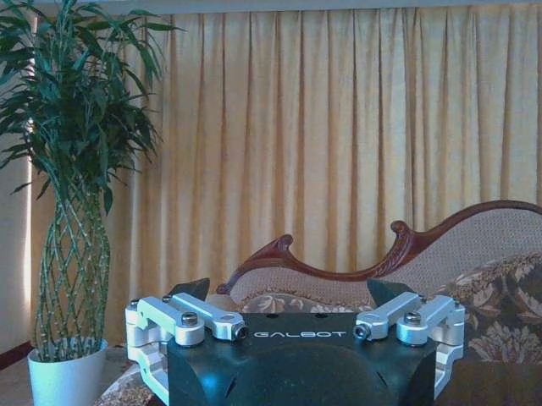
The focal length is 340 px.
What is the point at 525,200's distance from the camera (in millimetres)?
2078

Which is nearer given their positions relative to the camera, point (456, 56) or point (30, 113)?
point (30, 113)

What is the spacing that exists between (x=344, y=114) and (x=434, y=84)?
61.2cm

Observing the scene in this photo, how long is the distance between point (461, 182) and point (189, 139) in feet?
5.912

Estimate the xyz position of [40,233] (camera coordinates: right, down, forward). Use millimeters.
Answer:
(-1593, 182, 2262)

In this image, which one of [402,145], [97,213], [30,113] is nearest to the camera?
[30,113]

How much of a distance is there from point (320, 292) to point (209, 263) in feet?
3.095

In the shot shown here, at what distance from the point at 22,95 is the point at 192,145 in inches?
38.23

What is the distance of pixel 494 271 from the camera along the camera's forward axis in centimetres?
134.0

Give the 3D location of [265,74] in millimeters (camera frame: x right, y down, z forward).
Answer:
(-49, -888, 2209)

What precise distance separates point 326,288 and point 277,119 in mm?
1166

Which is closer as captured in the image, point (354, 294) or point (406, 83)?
point (354, 294)

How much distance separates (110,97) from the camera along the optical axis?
1.590 meters

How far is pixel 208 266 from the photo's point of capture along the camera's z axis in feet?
7.326

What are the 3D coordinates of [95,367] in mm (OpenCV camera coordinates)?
(-838, 757, 1559)

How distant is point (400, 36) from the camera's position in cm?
212.6

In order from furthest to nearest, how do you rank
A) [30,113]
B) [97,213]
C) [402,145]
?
[402,145] → [97,213] → [30,113]

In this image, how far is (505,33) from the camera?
2132 mm

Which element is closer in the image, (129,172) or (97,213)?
(97,213)

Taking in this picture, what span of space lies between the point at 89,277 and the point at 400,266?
5.143 feet

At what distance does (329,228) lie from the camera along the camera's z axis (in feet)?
7.105

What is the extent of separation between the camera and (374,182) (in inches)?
83.36

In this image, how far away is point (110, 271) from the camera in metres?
2.231
